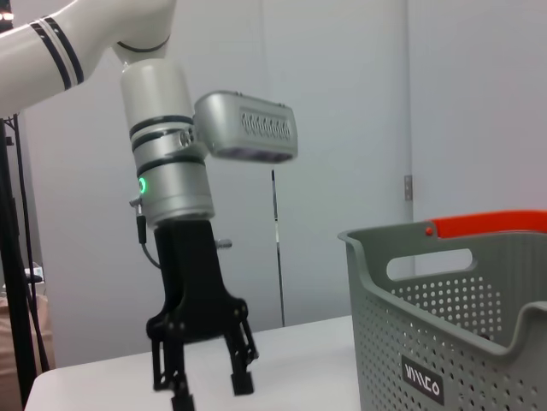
between the point at (x=345, y=274) and the point at (x=500, y=26) which is further from camera
Answer in a sentence.
Between the point at (x=345, y=274) and the point at (x=500, y=26), the more distant from the lens is the point at (x=345, y=274).
What's the z-distance of the point at (x=6, y=390) from the camera in m? Answer in a sentence.
Relative to the camera, the point at (x=6, y=390) sits at a depth of 1.308 meters.
In this image, which is closer: the point at (x=301, y=319) or the point at (x=73, y=388)? Answer in a sentence.
Of the point at (x=73, y=388) and the point at (x=301, y=319), the one nearer the lens is the point at (x=73, y=388).
What distance separates the point at (x=73, y=182) from the camera in m? Answer in a sentence.
The z-distance from the camera to the point at (x=73, y=182) is 0.902 meters.
Camera distance of the point at (x=438, y=192) in m? Answer in a sentence.
The estimated depth of the point at (x=438, y=192) from the camera is 0.854 meters.
What's the spatial distance between the point at (x=500, y=26) and the point at (x=73, y=182) in m? Answer in a sentence.
The point at (x=500, y=26) and the point at (x=73, y=182) sit about 0.710 meters from each other.
